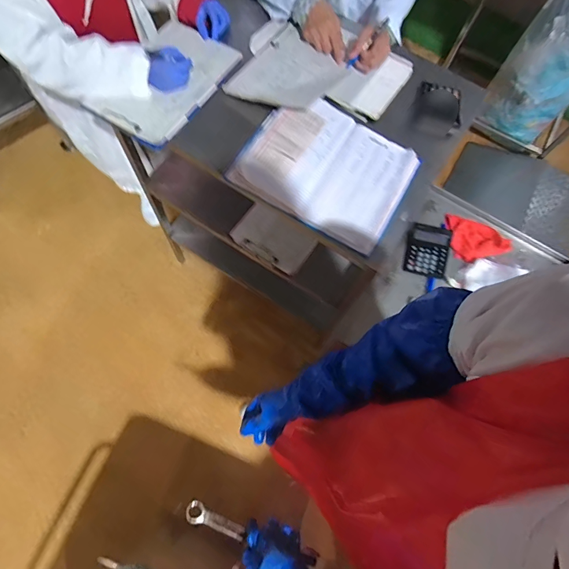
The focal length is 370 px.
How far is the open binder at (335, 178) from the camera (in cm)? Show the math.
Edge pixels: (257, 132), (396, 210)
Real span: about 34.5 cm
Span in the image = sqrt((396 - 257)^2 + (210 - 132)^2) = 159 px
Distance from the camera = focal length * real span / span in the image = 370 * 34.5 / 159 = 80.3 cm
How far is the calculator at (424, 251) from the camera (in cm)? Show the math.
Edge pixels: (430, 225), (421, 276)
Real span: about 13.5 cm
Span in the image = sqrt((430 - 421)^2 + (276 - 225)^2) = 52 px
Distance from the camera = focal length * real span / span in the image = 370 * 13.5 / 52 = 96.1 cm
